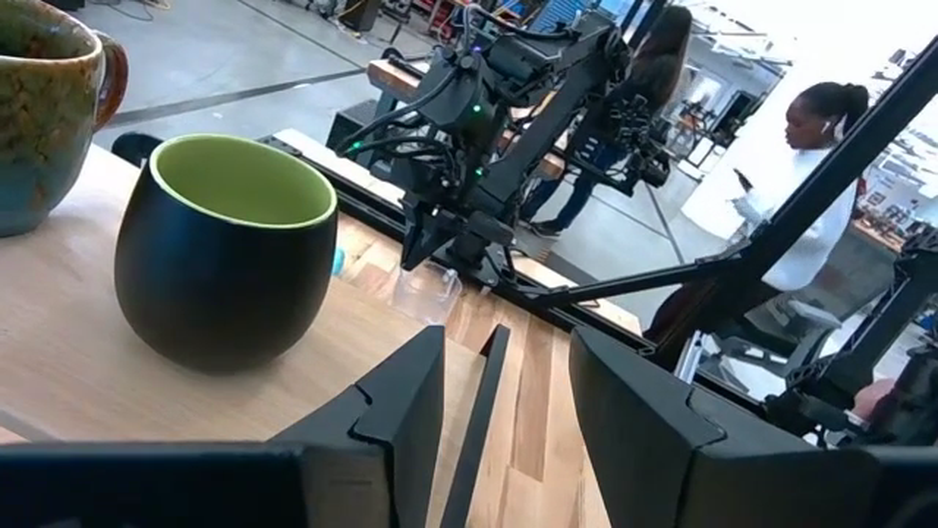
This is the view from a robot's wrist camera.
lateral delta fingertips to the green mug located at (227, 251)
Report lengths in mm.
Left 118 millimetres.
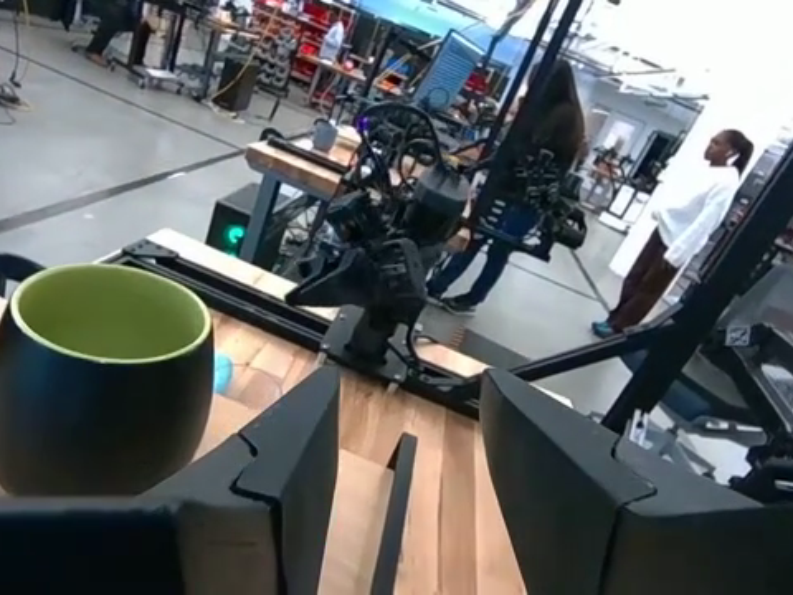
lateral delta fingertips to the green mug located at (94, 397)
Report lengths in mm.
Left 123 millimetres.
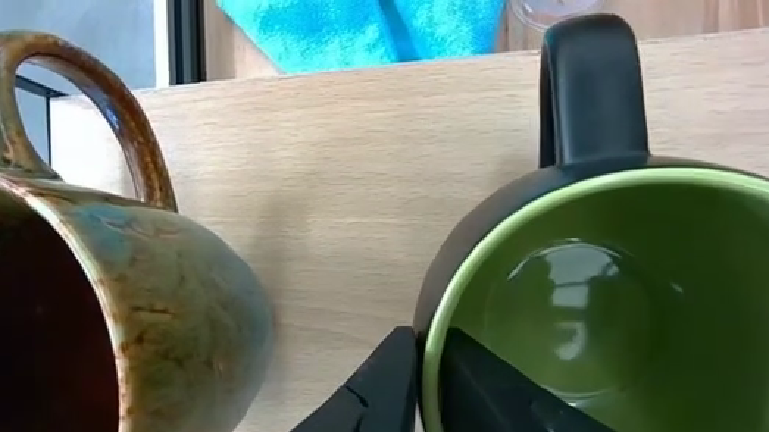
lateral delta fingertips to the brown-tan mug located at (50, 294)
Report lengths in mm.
Left 131 millimetres.
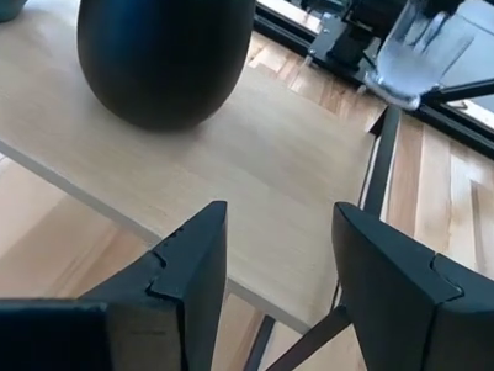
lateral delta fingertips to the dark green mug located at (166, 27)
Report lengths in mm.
Left 53 millimetres.
